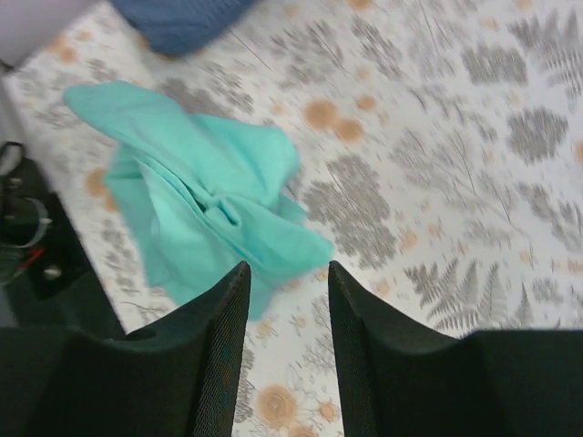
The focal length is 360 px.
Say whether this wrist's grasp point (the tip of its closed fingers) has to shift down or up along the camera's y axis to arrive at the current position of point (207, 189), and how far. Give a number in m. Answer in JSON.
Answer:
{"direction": "up", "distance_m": 0.049}

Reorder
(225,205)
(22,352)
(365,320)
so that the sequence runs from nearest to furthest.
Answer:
(22,352), (365,320), (225,205)

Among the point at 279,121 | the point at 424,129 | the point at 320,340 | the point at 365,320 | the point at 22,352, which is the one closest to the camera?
the point at 22,352

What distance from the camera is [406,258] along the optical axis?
0.37m

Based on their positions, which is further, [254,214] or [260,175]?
[260,175]

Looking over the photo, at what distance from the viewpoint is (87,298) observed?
438 mm

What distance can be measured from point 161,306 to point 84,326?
10.6 cm

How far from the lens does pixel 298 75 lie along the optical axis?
44.2cm

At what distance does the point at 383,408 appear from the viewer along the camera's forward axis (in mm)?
61

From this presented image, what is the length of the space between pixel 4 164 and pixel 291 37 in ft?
1.41

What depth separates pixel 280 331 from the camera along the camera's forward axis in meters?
0.38

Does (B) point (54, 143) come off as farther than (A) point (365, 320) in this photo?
Yes

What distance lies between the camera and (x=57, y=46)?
540mm

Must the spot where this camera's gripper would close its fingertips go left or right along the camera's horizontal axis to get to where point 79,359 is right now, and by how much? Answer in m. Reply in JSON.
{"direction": "left", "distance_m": 0.020}

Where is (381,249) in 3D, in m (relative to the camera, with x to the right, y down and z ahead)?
(0.094, 0.029, 0.377)

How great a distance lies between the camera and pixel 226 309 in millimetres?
94

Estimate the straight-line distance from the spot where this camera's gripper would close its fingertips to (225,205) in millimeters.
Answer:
178

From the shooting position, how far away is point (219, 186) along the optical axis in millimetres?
325

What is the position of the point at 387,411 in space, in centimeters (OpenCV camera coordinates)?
(1.6, 3.3, 6.1)

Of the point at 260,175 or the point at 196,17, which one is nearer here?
the point at 260,175

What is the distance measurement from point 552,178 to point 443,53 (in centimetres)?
18.3

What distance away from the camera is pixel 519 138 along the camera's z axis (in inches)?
14.61

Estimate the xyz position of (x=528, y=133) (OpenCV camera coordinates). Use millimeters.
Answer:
(248, -93, 370)

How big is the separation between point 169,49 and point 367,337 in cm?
49.7

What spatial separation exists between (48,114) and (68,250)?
214mm

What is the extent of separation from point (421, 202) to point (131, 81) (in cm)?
41.8

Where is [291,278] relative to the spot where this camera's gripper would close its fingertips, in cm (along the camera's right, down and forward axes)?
(0.1, 4.1, 24.1)
